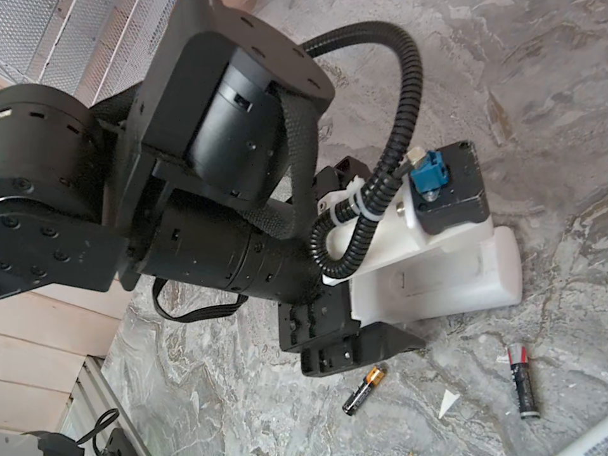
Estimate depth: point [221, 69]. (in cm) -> 16.3cm
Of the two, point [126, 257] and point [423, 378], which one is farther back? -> point [423, 378]
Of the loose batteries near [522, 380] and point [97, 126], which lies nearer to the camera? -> point [97, 126]
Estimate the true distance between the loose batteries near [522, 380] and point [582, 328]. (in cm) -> 4.4cm
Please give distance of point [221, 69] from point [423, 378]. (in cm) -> 23.9cm
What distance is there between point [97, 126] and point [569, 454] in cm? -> 27.7cm
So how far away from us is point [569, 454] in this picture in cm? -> 21.8cm
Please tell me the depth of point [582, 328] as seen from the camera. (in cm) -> 25.3cm
